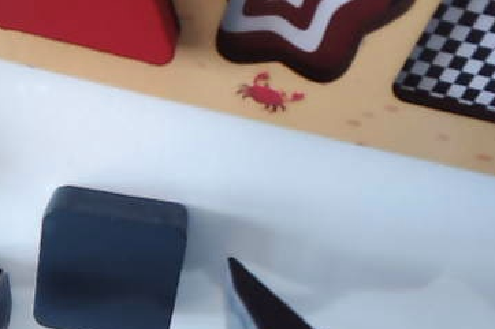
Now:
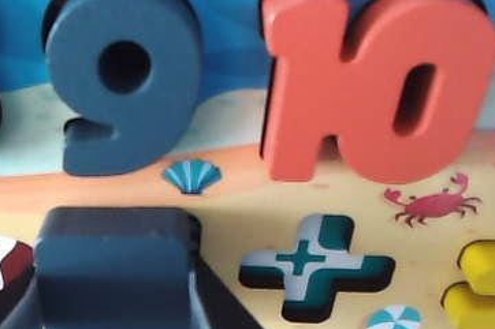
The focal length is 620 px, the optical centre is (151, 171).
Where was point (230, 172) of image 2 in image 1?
out of view
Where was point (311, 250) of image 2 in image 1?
out of view
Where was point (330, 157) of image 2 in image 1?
out of view
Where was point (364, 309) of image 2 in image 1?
out of view
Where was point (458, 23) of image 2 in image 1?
out of view
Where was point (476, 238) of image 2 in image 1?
out of view
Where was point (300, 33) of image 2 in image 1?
out of view
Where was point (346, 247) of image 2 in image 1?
out of view
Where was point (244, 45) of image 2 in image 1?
out of view
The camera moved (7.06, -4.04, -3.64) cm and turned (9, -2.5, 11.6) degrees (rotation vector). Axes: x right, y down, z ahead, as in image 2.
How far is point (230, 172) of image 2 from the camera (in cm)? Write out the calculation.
Same point in image 1: out of view, so can't triangulate
Estimated depth ≈ 12.9 cm
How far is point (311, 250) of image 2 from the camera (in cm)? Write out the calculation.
Same point in image 1: out of view, so can't triangulate
Estimated depth ≈ 14.7 cm
